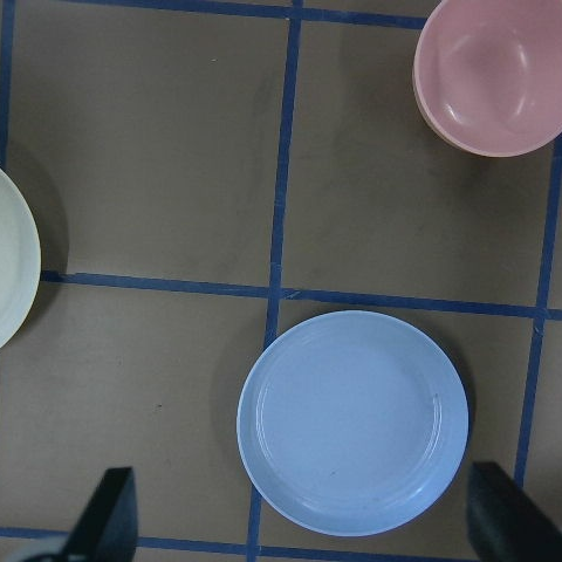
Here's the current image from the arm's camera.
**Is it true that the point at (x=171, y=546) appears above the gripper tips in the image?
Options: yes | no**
no

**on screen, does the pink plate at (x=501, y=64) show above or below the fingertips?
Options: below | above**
above

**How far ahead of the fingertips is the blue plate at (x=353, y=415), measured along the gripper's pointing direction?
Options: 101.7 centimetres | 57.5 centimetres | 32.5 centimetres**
32.5 centimetres

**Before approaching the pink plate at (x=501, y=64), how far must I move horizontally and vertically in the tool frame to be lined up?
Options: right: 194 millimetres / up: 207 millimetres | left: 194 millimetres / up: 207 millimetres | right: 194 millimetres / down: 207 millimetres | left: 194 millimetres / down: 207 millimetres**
right: 194 millimetres / up: 207 millimetres

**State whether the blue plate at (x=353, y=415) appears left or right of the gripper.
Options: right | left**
right

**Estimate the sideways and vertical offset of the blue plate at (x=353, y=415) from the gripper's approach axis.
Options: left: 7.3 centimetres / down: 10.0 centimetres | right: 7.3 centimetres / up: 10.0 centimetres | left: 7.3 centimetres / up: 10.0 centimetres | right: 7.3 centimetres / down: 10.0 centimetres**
right: 7.3 centimetres / down: 10.0 centimetres

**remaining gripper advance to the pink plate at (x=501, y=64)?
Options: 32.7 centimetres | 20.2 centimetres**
32.7 centimetres

